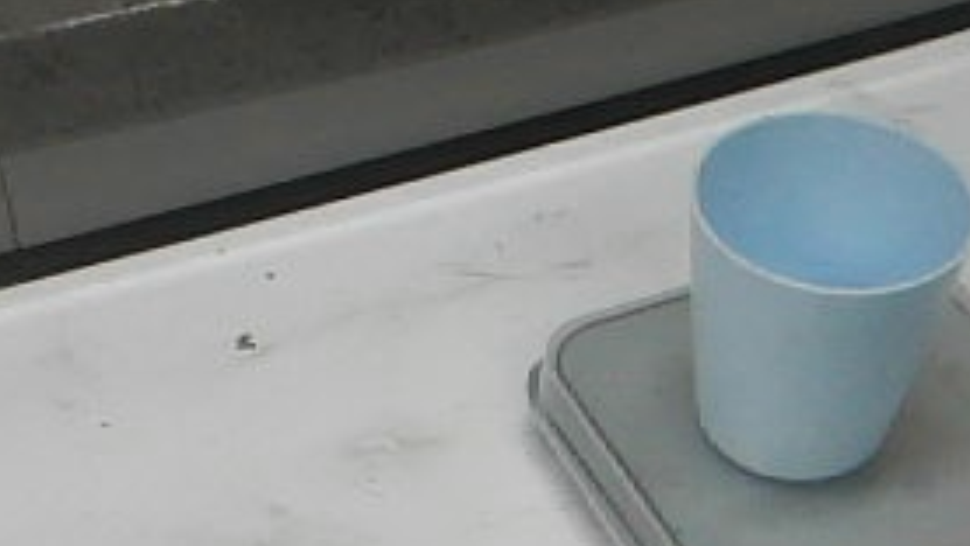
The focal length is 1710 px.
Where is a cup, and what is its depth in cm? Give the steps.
Location: (835, 225)
Opposite edges: (831, 113), (831, 474)
Apparent size = 474 − 113 = 361 px
True size ≈ 9.9 cm
Depth = focal length × true size ÷ apparent size = 1710 × 9.9 ÷ 361 = 46.9 cm
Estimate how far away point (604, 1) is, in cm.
62.7
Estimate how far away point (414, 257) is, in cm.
61.6
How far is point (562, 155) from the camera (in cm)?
65.9
